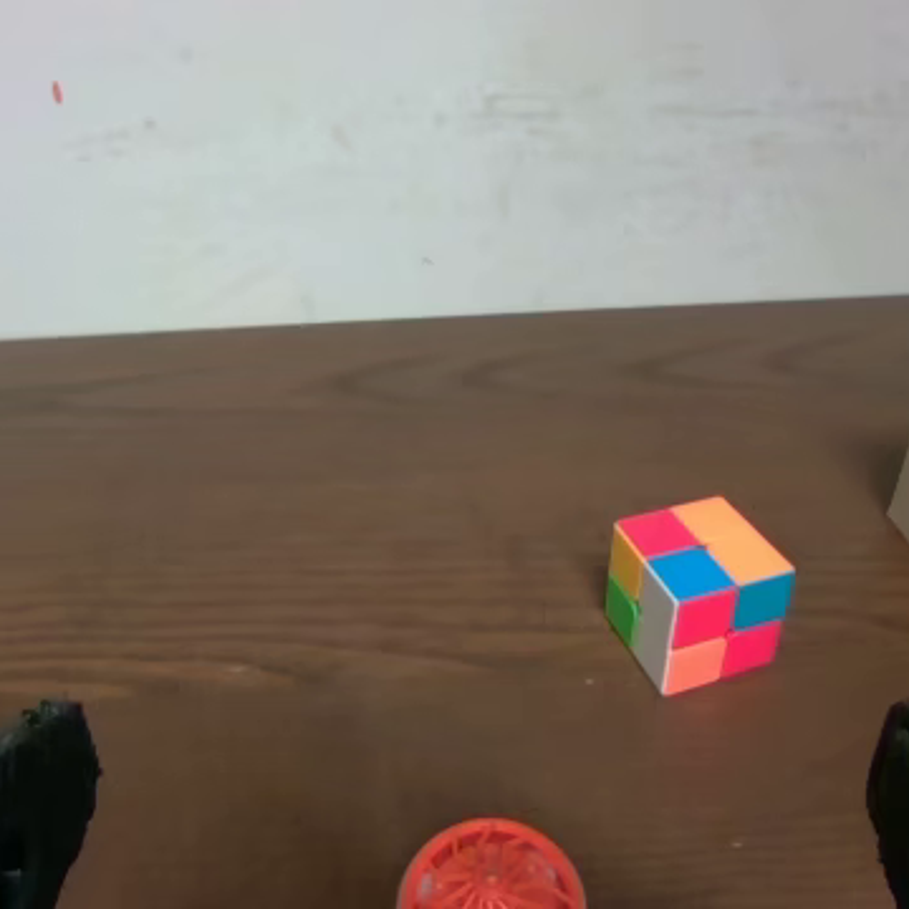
Query: If the multicoloured cube located at (700, 579) tows the orange round toy behind it, which way is the pair heading in the image, left or right?
Result: Right.
Query: Sweeping the multicoloured cube located at (700, 579) farther from the orange round toy: fingers go on which side of the multicoloured cube located at (700, 579), right or left, in the camera view?
Result: Left.
